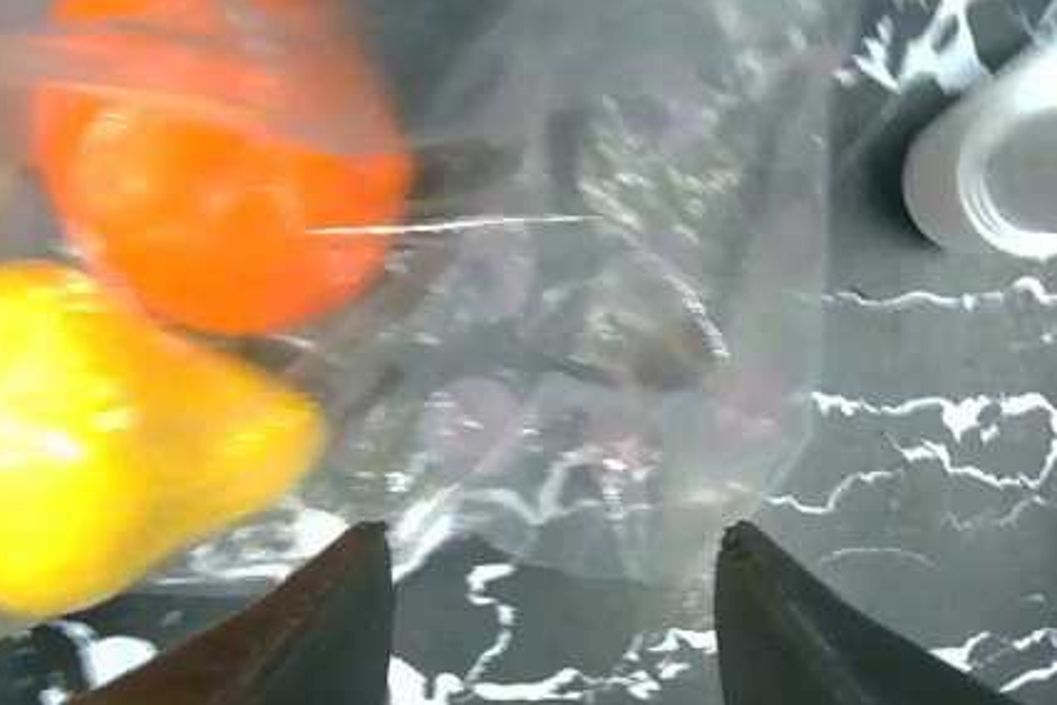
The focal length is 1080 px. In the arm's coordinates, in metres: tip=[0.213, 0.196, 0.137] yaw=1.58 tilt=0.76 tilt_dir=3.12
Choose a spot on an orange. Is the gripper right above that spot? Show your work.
Orange: pixel (179, 150)
Spot straight below the gripper: (539, 424)
Gap right in the picture ≈ -0.074 m
Gap up in the picture ≈ 0.064 m
Picture right, in the arm's axes = (cos(yaw), sin(yaw)) = (cos(1.58), sin(1.58)) = (-0.009, 1.000)
Picture up, in the arm's axes = (-sin(yaw), cos(yaw)) = (-1.000, -0.009)
Move = gap right · picture right + gap up · picture up = -0.074 · (-0.009, 1.000) + 0.064 · (-1.000, -0.009) = (-0.063, -0.075) m
Target = tip + move = (0.213, 0.196) + (-0.063, -0.075) = (0.150, 0.121) m
Distance to move = √((-0.063)² + (-0.075)²) = 0.098 m
Lined up (within 0.02 m)? 0.098 ≥ 0.02, so no
